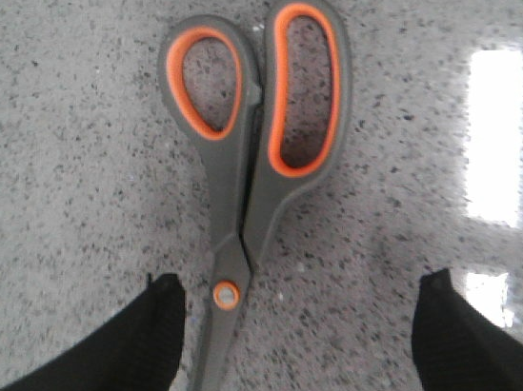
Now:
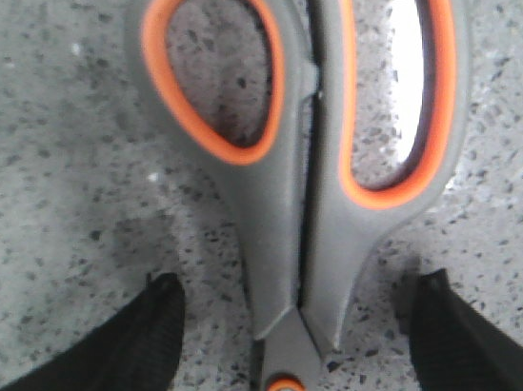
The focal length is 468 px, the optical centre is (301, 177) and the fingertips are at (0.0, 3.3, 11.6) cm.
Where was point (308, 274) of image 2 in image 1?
[246, 215]
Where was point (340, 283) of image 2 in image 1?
[265, 223]
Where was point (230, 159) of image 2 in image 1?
[207, 136]
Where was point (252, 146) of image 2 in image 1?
[221, 130]
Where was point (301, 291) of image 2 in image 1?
[242, 226]
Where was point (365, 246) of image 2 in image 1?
[282, 201]
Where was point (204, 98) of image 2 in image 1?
[200, 101]
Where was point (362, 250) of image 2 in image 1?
[280, 203]
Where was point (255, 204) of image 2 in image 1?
[219, 165]
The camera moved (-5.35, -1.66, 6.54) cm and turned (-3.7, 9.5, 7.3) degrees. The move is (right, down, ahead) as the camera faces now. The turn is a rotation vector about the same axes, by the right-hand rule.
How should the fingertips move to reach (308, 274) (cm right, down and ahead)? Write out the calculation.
In image 1: (246, 215)
Lens distortion: small
Corrected for the turn = (246, 215) rotated by (3.7, -9.5, -7.3) degrees = (169, 197)
Parallax in x = 169 - 308 = -139 px
Pixels from centre = 169 - 301 = -132 px
Depth = (focal length * move right - pixels from centre * move ahead) / parallax = (468 * (-5.35) - (-132) * 6.54) / (-139) = (-2503.8 - (-863.28)) / (-139) = -1640.52 / (-139) = 11.8 cm
Right of the camera = (x - centre x) * depth / focal length = (308 - 301) * 11.8 / 468 = 0.2 cm
Down from the camera = (y - centre y) * depth / focal length = (274 - 177) * 11.8 / 468 = 2.4 cm
Offset = (right, down, depth) - fingertips = (0.2, 2.4, 11.8) - (0.0, 3.3, 11.6) = (0.2, -0.9, 0.2) cm
Between the fingers? yes
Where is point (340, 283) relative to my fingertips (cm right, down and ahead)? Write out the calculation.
In image 1: (265, 223)
Lens distortion: small
Corrected for the turn = (265, 223) rotated by (3.7, -9.5, -7.3) degrees = (190, 203)
Parallax in x = 190 - 340 = -150 px
Pixels from centre = 190 - 301 = -111 px
Depth = (focal length * move right - pixels from centre * move ahead) / parallax = (468 * (-5.35) - (-111) * 6.54) / (-150) = (-2503.8 - (-725.94)) / (-150) = -1777.86 / (-150) = 11.9 cm
Right of the camera = (x - centre x) * depth / focal length = (340 - 301) * 11.9 / 468 = 1.0 cm
Down from the camera = (y - centre y) * depth / focal length = (283 - 177) * 11.9 / 468 = 2.7 cm
Offset = (right, down, depth) - fingertips = (1.0, 2.7, 11.9) - (0.0, 3.3, 11.6) = (1.0, -0.6, 0.3) cm
Between the fingers? yes
